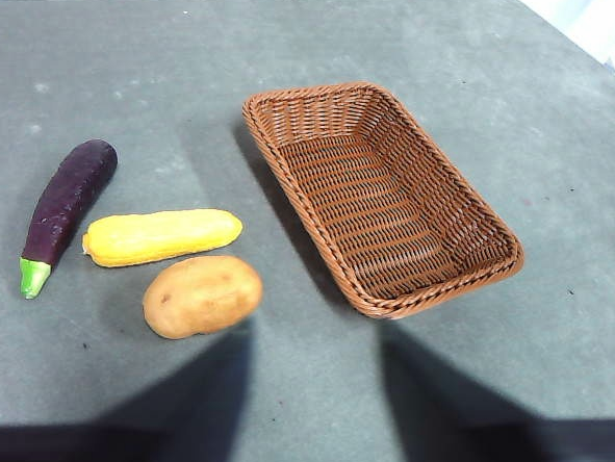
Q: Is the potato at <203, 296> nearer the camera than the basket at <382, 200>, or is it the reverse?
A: The potato is the nearer one.
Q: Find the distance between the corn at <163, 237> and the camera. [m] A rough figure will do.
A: Roughly 0.41 m from the viewpoint.
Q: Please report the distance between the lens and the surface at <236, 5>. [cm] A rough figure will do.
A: Depth: 75 cm.
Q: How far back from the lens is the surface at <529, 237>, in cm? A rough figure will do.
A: I'd estimate 55 cm.
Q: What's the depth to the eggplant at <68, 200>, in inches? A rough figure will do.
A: Looks like 16 in.
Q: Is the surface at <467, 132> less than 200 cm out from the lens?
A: yes
